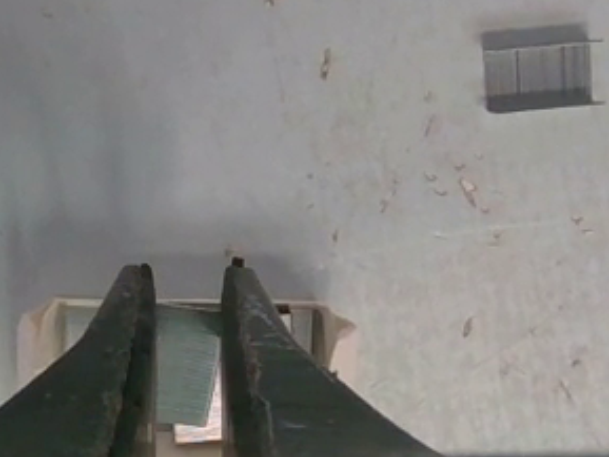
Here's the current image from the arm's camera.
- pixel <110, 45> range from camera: 17.3 centimetres.
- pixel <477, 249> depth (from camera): 19.3 centimetres.
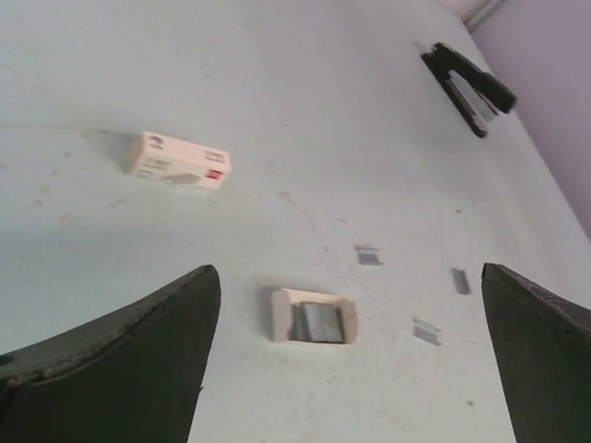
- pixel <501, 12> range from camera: 84.2 centimetres.
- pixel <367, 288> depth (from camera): 35.3 centimetres.
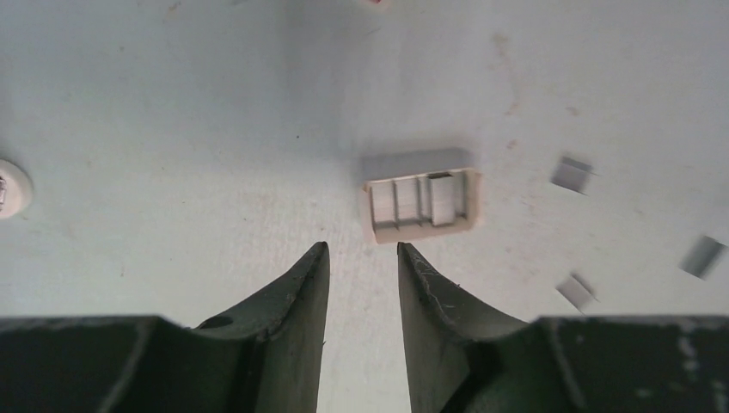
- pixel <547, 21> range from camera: 18.2 centimetres.
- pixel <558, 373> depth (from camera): 3.2 centimetres.
